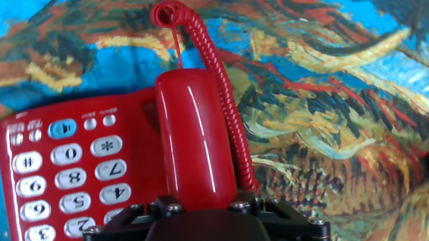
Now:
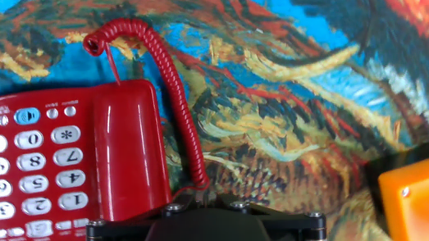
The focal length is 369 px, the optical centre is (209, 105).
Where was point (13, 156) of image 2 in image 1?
[50, 174]
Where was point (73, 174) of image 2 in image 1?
[117, 188]
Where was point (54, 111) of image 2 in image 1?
[92, 121]
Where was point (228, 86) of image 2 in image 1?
[273, 82]
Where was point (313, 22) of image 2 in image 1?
[359, 7]
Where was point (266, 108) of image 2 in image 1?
[316, 103]
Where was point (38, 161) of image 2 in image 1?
[78, 177]
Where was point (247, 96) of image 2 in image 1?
[294, 91]
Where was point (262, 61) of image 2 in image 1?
[309, 52]
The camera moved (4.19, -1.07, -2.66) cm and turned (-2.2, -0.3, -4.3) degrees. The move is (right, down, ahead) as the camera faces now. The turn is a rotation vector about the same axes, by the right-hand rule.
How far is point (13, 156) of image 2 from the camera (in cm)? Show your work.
In image 1: (50, 174)
Lens distortion: small
Corrected for the turn = (50, 174) rotated by (2.2, 0.3, 4.3) degrees = (49, 147)
Disparity in x = 49 − 13 = 36 px
Pixels from centre = 49 − 209 = -160 px
Depth = (focal length × move right − pixels from centre × move ahead) / disparity = (369 × 4.19 − (-160) × (-2.66)) / 36 = (1546.11 − 425.6) / 36 = 1120.51 / 36 = 31.1 cm
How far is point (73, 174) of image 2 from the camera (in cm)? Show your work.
In image 1: (117, 188)
Lens distortion: small
Corrected for the turn = (117, 188) rotated by (2.2, 0.3, 4.3) degrees = (114, 166)
Disparity in x = 114 − 73 = 41 px
Pixels from centre = 114 − 209 = -95 px
Depth = (focal length × move right − pixels from centre × move ahead) / disparity = (369 × 4.19 − (-95) × (-2.66)) / 41 = (1546.11 − 252.7) / 41 = 1293.41 / 41 = 31.5 cm
